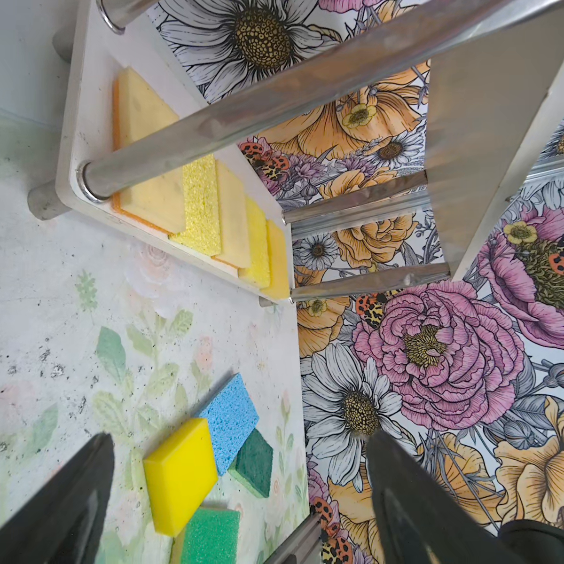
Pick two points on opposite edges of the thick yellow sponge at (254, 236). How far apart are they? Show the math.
Physical size ≈ 11.6 cm
Edge pixels: (254, 202), (254, 285)
Size in pixels = 285 - 202 = 83 px
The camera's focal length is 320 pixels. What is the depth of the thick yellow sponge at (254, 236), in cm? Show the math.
Distance = focal length · physical size / size in pixels = 320 · 11.6 / 83 = 44.7 cm
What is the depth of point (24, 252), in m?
0.245
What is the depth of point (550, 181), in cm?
77.7
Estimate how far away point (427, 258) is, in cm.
85.2
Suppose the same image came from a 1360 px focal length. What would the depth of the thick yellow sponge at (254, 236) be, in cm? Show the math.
Distance = focal length · physical size / size in pixels = 1360 · 11.6 / 83 = 190.1 cm
